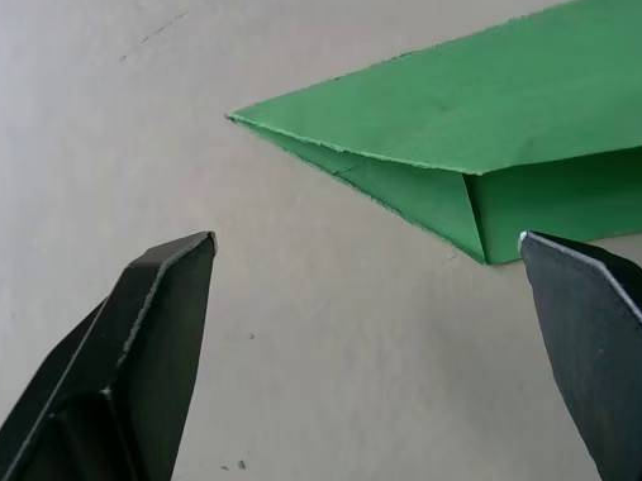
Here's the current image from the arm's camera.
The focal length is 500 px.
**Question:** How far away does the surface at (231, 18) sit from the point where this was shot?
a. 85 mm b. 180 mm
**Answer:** b

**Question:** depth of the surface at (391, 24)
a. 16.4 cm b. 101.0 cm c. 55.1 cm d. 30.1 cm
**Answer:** a

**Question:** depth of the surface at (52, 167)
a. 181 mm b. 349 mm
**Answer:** a

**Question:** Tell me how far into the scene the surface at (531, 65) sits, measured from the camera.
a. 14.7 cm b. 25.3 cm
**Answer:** a

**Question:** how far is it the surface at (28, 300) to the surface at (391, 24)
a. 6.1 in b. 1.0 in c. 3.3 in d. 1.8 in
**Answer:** a

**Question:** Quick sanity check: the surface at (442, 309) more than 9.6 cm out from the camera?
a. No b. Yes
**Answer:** b

